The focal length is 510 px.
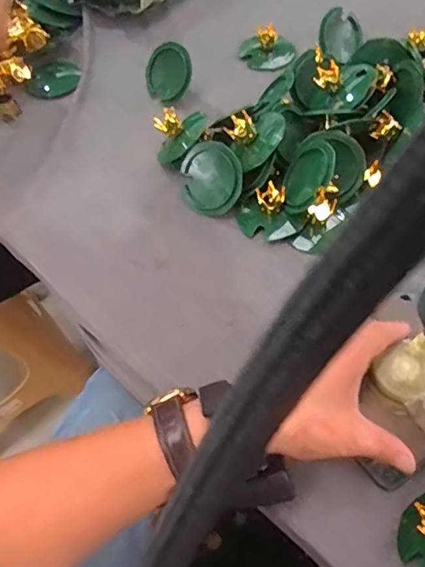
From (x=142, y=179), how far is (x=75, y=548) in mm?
383

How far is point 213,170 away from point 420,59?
26.8 cm

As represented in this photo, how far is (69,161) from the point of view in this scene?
611mm

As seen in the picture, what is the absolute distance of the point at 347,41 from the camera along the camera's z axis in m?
0.669

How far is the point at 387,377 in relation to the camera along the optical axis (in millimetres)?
399

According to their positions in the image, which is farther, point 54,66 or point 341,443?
point 54,66

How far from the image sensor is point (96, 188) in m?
0.580

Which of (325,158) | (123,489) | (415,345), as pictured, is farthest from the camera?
(325,158)

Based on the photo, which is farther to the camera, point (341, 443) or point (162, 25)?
point (162, 25)

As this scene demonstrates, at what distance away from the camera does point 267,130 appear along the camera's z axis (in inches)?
21.61

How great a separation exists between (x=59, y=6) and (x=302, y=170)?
1.737 feet

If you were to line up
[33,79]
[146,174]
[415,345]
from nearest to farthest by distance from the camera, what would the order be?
[415,345] → [146,174] → [33,79]

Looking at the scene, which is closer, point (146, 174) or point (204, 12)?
point (146, 174)

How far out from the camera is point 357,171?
52.9 centimetres

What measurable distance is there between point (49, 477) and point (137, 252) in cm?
26.0

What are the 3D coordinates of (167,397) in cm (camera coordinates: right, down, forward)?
(-3.2, 8.0, 36.0)

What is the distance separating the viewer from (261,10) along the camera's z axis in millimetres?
770

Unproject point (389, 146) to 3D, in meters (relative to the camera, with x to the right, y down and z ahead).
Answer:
(0.205, -0.160, 0.584)

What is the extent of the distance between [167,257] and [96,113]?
0.816ft

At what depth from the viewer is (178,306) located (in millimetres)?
510

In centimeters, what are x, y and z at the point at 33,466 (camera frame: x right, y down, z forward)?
(-11.6, 11.8, 33.1)

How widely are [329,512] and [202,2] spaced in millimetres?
733

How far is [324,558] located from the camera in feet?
1.321
